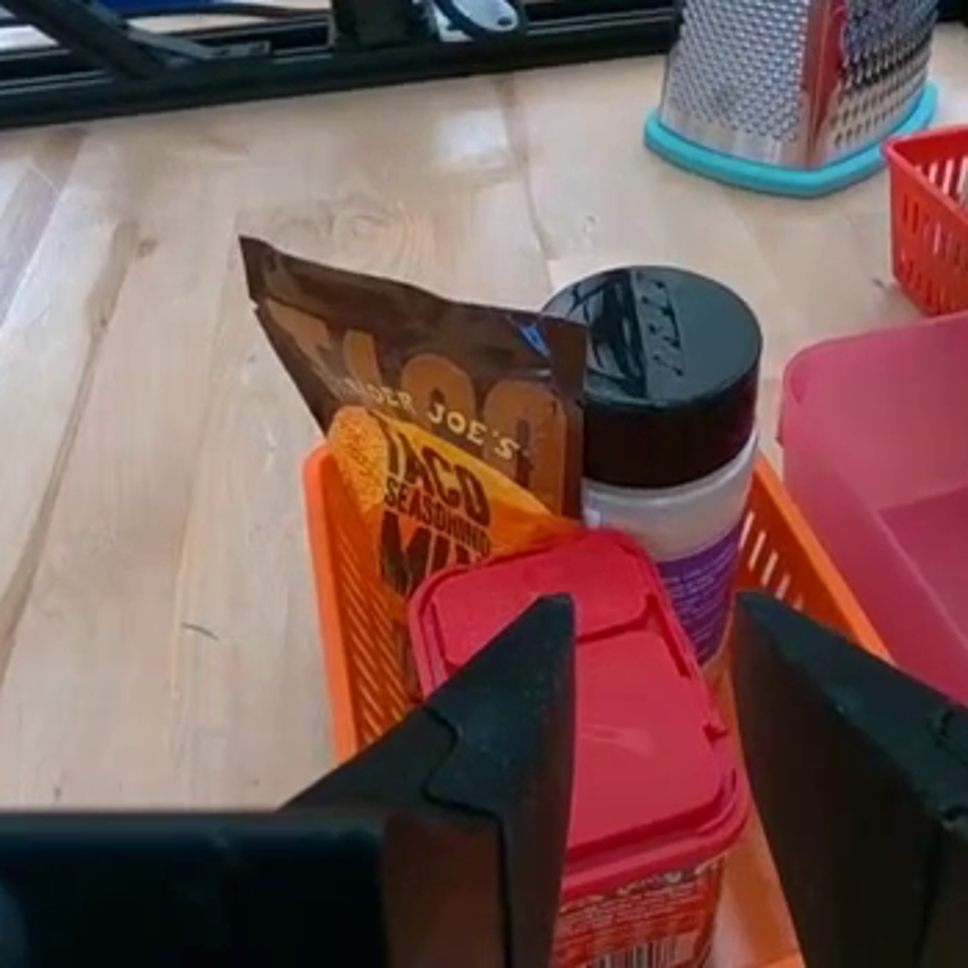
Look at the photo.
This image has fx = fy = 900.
Measured sideways from the fingers, the position of the brown taco packet is 1.4 inches left.
In the wrist camera view, aligning the jaws with the red-lidded jar takes a move of 0.2 inches right and 1.6 inches down.
From the wrist cam's viewpoint, getting the tool on the brown taco packet means going up.
The approach-axis offset between the TCP and the brown taco packet is 2.8 inches.
Aligning the TCP with the orange tray located at (x=784, y=562) requires a shift to the right.
The orange tray located at (x=784, y=562) sits 8.5 inches from the camera.
Only counting the approach direction, the red-lidded jar is forward of the fingertip plane by 0.6 inches.
